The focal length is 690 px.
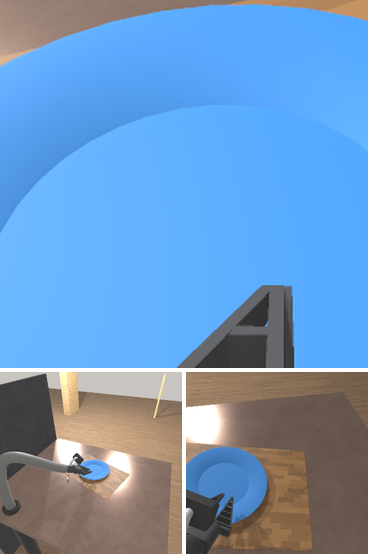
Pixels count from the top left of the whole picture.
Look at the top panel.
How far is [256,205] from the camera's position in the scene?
0.678ft

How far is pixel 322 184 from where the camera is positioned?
208 mm

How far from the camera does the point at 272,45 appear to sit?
24.7cm

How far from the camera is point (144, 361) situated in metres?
0.18

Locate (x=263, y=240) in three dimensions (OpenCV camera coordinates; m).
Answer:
(0.023, 0.016, 0.198)

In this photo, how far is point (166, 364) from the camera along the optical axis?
0.578ft

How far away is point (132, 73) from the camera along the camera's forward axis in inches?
9.80

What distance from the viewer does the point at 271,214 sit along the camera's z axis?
0.20 metres

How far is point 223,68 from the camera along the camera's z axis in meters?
0.24
